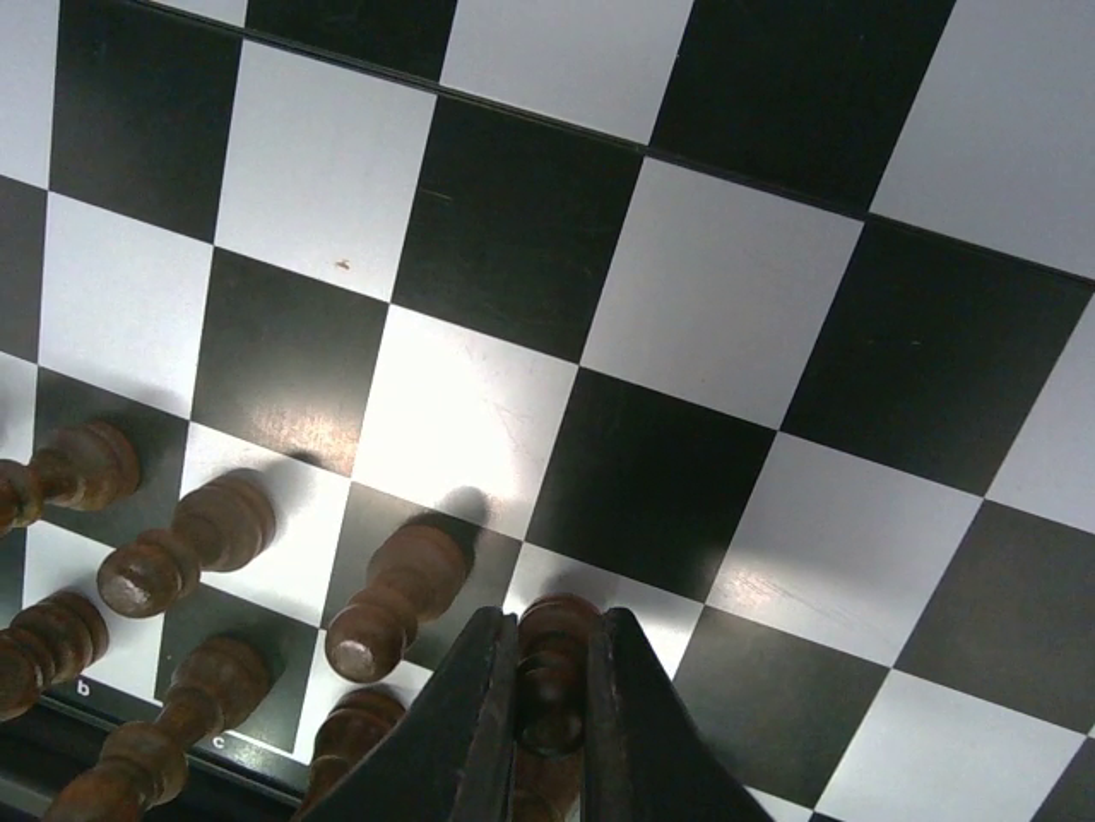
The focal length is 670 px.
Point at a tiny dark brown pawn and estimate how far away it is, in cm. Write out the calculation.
Location: (416, 574)
Opposite edges: (332, 667), (450, 538)
Apparent size = √((450 - 332)² + (667 - 538)²) = 175 px
Real size ≈ 2.8 cm
Distance = focal length × real size / apparent size = 670 × 2.8 / 175 = 10.7 cm
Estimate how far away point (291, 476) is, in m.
0.12
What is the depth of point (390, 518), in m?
0.12
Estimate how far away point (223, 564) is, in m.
0.11
